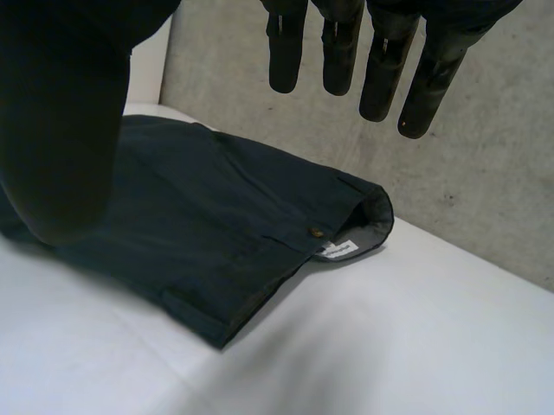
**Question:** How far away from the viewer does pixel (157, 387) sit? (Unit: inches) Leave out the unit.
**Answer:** 9.0

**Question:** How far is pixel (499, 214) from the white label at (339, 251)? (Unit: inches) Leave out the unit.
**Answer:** 13.3

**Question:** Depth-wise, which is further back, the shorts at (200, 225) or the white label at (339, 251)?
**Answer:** white label

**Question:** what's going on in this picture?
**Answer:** a dark garment that looks like pants or shorts is lying on a white surface, with black robot fingers reaching in from the top and a grey concrete-looking surface behind.

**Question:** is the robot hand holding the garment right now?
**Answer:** no, it isn't touching it

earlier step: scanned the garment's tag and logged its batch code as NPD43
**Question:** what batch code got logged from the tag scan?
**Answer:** the batch code logged was NPD43.

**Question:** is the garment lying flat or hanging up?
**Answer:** lying flat

